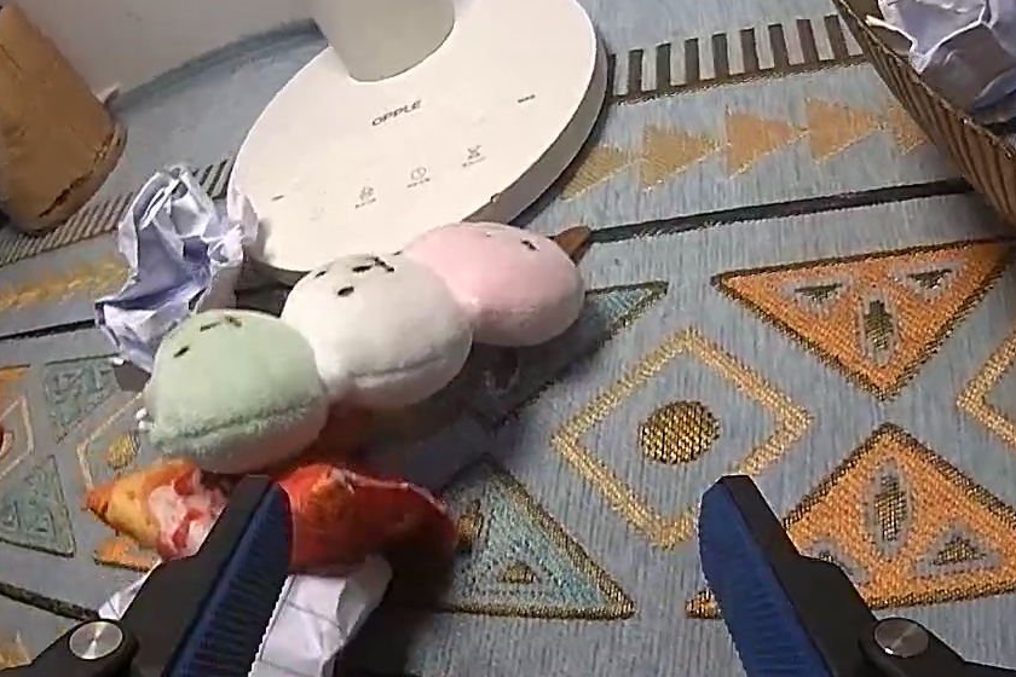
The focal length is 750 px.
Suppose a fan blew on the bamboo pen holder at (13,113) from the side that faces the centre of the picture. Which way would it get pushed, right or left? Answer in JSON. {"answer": "left"}
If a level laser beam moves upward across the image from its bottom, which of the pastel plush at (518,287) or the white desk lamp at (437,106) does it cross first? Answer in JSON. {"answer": "the pastel plush"}
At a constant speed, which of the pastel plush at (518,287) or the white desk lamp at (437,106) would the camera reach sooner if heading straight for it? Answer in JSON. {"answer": "the pastel plush"}
